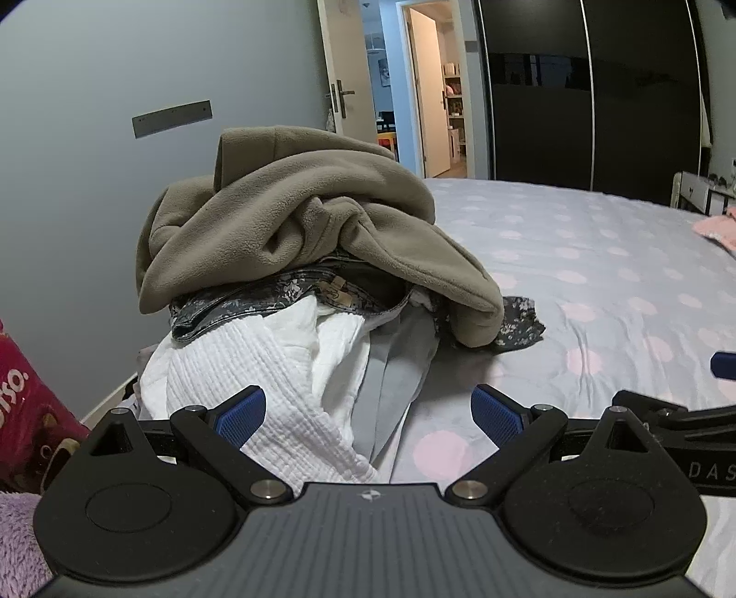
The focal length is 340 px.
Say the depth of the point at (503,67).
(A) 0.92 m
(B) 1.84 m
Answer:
B
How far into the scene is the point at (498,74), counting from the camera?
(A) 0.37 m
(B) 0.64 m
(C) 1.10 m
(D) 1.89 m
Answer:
D
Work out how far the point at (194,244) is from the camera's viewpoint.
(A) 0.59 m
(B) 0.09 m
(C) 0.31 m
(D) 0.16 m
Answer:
C
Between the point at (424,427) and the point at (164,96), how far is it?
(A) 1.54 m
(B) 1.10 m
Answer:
A
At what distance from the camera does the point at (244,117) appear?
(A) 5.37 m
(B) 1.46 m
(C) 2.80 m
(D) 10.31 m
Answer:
B
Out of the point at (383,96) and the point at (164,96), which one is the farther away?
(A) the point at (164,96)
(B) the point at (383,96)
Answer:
B
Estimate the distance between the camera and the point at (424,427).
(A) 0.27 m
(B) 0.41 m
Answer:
B
